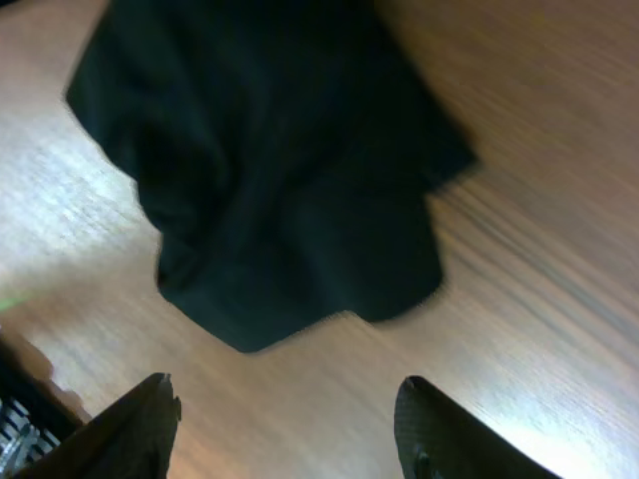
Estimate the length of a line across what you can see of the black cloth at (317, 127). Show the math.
Real size ~ 18.4 cm
Opposite edges: (145, 211), (418, 78)
Apparent size = sqrt((418 - 145)**2 + (211 - 78)**2) = 304 px
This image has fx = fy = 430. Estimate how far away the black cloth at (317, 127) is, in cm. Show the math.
Distance from the camera = focal length * real size / apparent size = 430 * 18.4 / 304 = 26.0 cm
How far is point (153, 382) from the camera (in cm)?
8.6
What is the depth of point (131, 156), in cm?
28.0
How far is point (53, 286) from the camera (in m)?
0.357
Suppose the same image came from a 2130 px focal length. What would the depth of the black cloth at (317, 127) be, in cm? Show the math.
Distance from the camera = focal length * real size / apparent size = 2130 * 18.4 / 304 = 128.9 cm
